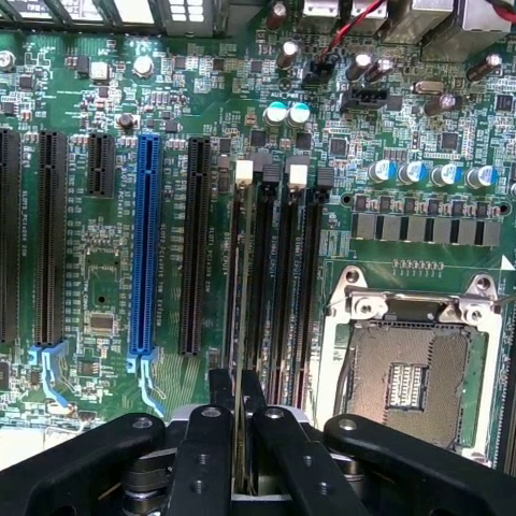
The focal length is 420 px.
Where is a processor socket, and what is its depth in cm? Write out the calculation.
Position in the image: (406, 367)
Edge pixels: (319, 349), (495, 368)
Size in pixels = sqrt((495 - 319)**2 + (368 - 349)**2) = 177 px
Physical size ~ 7.8 cm
Depth = focal length * physical size / size in pixels = 420 * 7.8 / 177 = 18.5 cm
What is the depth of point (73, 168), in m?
0.181
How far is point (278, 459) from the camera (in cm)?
8.7
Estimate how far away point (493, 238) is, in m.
0.171
